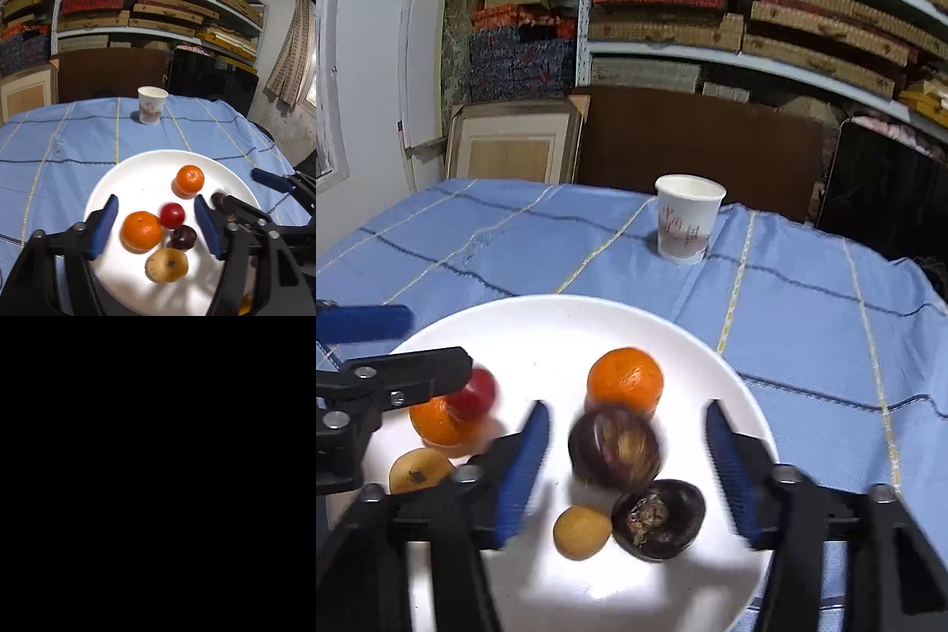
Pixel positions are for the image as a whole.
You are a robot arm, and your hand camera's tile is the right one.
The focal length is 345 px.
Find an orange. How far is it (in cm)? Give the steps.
Pixel: (625, 380)
Opposite edges: (590, 371), (663, 386)
Span in the image = √((663 - 590)² + (386 - 371)²) = 75 px
Physical span ≈ 4.4 cm
Distance = focal length × physical span / span in the image = 345 × 4.4 / 75 = 20.2 cm
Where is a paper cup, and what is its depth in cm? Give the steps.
Pixel: (688, 218)
Opposite edges: (657, 209), (713, 228)
Span in the image = √((713 - 657)² + (228 - 209)²) = 59 px
Physical span ≈ 6.2 cm
Distance = focal length × physical span / span in the image = 345 × 6.2 / 59 = 36.3 cm
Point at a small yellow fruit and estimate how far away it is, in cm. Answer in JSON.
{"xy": [582, 532], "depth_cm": 13.6}
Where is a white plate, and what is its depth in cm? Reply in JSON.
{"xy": [527, 342], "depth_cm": 24.5}
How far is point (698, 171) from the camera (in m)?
1.080
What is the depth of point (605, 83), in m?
1.050
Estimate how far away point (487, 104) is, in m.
1.145
